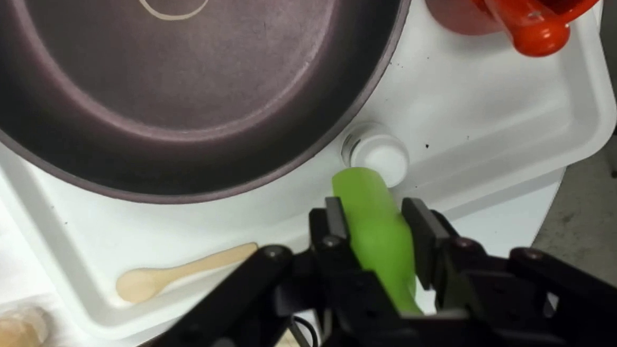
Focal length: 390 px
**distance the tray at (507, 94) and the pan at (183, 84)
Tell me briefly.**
Roughly 25.2 cm.

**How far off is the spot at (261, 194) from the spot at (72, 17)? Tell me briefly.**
I get 19.4 cm.

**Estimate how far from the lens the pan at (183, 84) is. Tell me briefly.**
Roughly 29.8 cm from the viewpoint.

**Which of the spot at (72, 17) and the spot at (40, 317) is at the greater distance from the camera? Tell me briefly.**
The spot at (40, 317).

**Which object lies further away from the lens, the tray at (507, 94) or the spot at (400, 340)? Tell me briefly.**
the tray at (507, 94)

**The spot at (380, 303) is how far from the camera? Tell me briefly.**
Around 9.2 cm.

